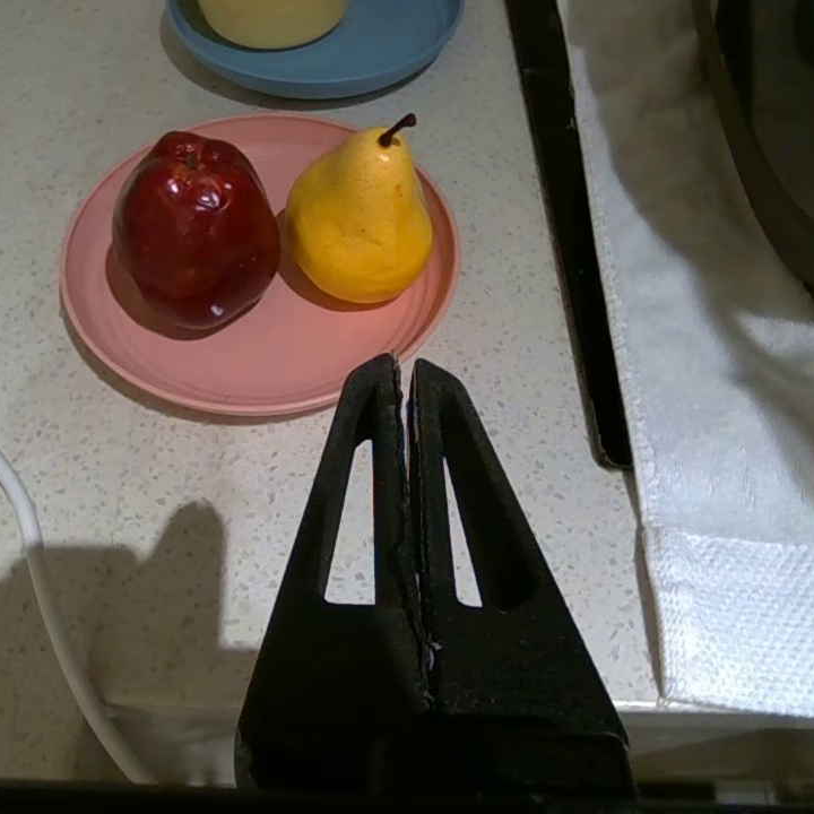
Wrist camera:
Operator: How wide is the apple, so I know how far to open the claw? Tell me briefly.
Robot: About 0.069 meters across.
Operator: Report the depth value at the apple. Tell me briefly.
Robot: 0.303 meters from the camera.
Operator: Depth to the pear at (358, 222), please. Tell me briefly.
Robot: 0.320 meters, roughly.
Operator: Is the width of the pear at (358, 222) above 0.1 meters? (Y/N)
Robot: N.
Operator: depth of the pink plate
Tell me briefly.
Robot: I'd estimate 0.339 meters.
